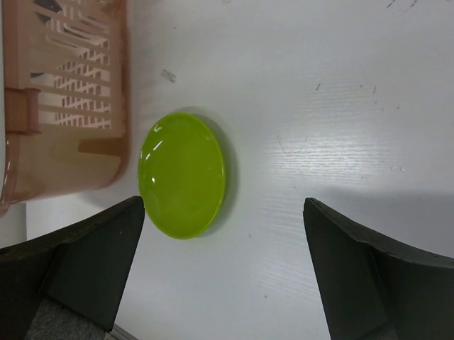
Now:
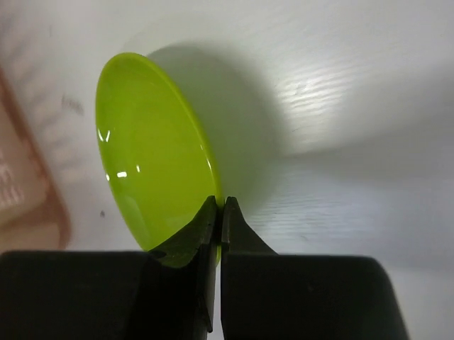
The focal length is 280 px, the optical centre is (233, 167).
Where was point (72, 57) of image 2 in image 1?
[182, 46]
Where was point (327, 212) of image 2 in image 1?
[314, 172]
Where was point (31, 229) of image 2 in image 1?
[106, 152]
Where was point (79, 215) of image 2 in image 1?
[138, 157]
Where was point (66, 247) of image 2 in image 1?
[117, 180]
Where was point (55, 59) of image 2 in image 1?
[170, 46]
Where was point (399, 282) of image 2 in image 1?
hidden
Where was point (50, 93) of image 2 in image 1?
[156, 67]
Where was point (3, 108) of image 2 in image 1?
[121, 69]
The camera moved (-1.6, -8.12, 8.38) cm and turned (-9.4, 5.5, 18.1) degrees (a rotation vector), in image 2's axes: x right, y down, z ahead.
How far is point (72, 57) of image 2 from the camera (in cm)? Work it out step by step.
In image 1: (182, 46)
Lens distortion: small
With the camera's turn undone = (182, 46) rotated by (9.4, -5.5, -18.1) degrees = (101, 13)
Parallax in y = 13 - 57 = -44 px
Pixels from centre = 13 - 167 = -154 px
Depth = (focal length * move down - pixels from centre * move ahead) / parallax = (280 * (-8.12) - (-154) * 8.38) / (-44) = (-2273.6 - (-1290.52)) / (-44) = -983.08 / (-44) = 22.3 cm
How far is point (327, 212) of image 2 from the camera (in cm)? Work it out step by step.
In image 1: (314, 172)
Lens distortion: small
With the camera's turn undone = (314, 172) rotated by (9.4, -5.5, -18.1) degrees = (277, 106)
Parallax in y = 106 - 212 = -106 px
Pixels from centre = 106 - 167 = -61 px
Depth = (focal length * move down - pixels from centre * move ahead) / parallax = (280 * (-8.12) - (-61) * 8.38) / (-106) = (-2273.6 - (-511.18)) / (-106) = -1762.42 / (-106) = 16.6 cm
